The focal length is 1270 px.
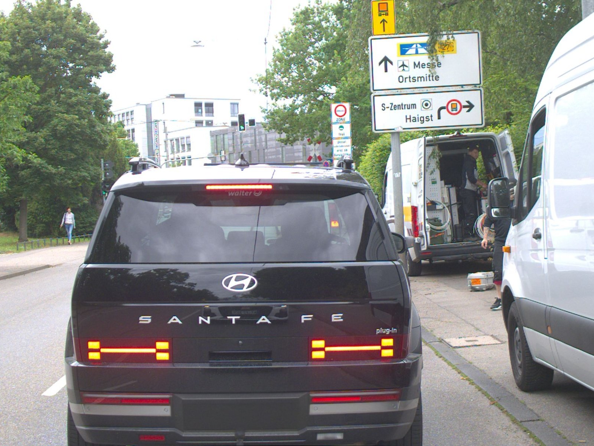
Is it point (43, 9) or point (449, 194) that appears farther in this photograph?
point (43, 9)

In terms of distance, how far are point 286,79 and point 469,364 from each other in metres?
51.1

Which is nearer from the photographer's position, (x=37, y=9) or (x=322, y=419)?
(x=322, y=419)

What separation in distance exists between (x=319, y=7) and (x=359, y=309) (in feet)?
188

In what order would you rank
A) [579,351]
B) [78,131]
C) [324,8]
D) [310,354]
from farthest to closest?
[324,8], [78,131], [579,351], [310,354]

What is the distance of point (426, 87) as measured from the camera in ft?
75.0

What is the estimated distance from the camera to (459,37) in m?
22.8

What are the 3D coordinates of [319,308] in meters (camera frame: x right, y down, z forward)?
(0.11, 0.40, 6.03)

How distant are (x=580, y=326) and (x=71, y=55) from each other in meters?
52.3

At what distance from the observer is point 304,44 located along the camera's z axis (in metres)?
61.5

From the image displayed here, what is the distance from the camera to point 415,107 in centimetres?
2292

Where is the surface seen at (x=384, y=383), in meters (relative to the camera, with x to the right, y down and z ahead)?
(0.41, 0.75, 6.03)

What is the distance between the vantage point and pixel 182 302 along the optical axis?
20.0 feet

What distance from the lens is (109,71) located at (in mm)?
58809

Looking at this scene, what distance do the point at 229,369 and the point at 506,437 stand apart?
114 inches

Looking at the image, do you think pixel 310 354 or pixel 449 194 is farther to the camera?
pixel 449 194

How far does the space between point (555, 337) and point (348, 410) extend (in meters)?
2.89

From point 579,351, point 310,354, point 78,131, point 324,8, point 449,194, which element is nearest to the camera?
point 310,354

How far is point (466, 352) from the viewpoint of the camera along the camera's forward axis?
12805 millimetres

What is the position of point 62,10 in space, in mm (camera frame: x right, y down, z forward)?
(-11052, -9921, 59819)

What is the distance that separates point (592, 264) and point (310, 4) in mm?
56152

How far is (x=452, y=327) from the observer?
49.3 ft

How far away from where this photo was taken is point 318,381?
6.00m
